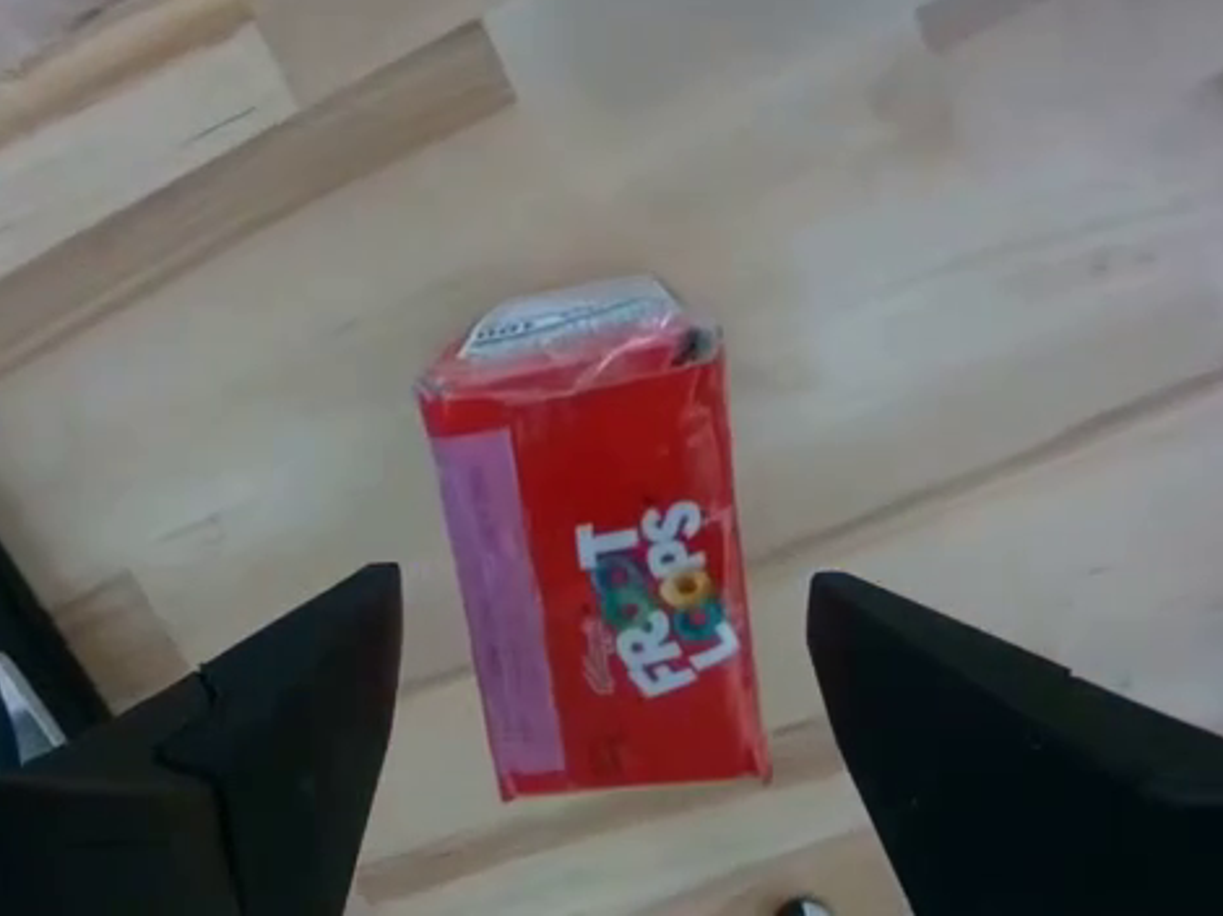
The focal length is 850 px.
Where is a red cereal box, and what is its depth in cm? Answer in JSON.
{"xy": [571, 399], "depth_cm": 11.0}
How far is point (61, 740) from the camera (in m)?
0.259
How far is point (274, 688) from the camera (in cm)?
7.2
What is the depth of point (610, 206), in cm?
21.7
